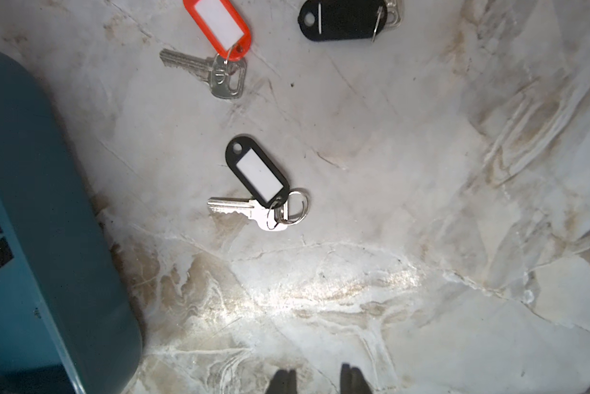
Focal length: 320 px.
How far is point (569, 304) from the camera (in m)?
0.201
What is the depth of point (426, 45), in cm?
18.1
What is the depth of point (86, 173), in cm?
21.4
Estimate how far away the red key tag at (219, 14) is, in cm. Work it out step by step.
Physical span ~ 2.2 cm
Opposite edges: (200, 28), (232, 6)
Apparent span = sqrt((232 - 200)**2 + (28 - 6)**2) = 39 px
Depth = focal length * physical span / apparent span = 320 * 2.2 / 39 = 18.1 cm
